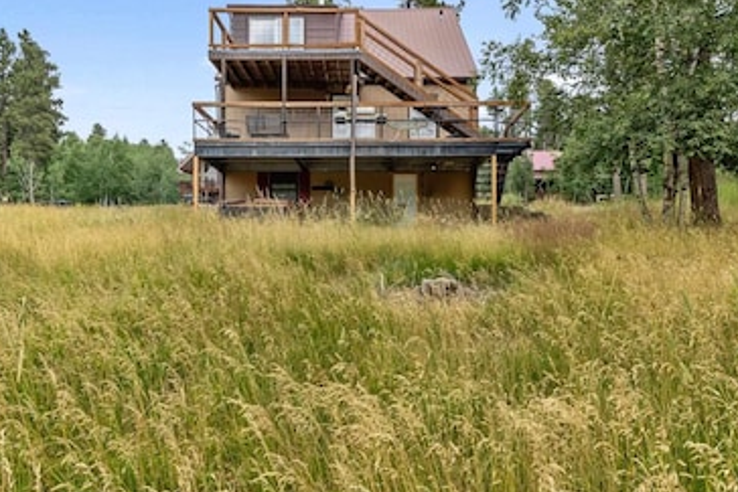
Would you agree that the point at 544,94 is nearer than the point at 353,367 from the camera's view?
No

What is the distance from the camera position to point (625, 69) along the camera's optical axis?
10.3 meters

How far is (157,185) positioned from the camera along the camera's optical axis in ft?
195

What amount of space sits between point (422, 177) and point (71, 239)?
1460cm

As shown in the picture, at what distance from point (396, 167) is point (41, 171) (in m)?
45.7

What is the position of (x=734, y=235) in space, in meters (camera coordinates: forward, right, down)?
(7.47, 5.29, -0.12)

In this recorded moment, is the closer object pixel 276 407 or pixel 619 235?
pixel 276 407

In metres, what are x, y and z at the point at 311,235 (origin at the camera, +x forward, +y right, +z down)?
(7.84, -0.90, -0.13)

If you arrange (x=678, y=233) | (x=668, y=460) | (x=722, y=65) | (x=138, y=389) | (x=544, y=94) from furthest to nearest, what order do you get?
(x=544, y=94)
(x=722, y=65)
(x=678, y=233)
(x=138, y=389)
(x=668, y=460)

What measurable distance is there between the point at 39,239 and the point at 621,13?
10529 millimetres

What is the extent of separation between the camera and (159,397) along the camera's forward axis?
8.09 feet

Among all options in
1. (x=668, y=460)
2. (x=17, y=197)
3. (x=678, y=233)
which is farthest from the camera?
(x=17, y=197)

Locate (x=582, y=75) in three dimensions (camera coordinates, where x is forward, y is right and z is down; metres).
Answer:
(11.09, 4.55, -3.59)

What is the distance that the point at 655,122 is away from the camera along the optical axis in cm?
968

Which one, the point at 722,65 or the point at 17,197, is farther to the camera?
the point at 17,197

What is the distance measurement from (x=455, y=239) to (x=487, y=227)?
1.72m

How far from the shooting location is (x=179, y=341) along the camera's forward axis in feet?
10.2

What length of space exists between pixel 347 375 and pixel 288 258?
165 inches

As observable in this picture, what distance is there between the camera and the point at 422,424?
2071 mm

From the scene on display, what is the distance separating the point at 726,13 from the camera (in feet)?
31.5

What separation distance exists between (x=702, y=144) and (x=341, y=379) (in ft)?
30.3

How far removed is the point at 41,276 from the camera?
209 inches

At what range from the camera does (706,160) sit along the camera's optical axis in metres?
10.9
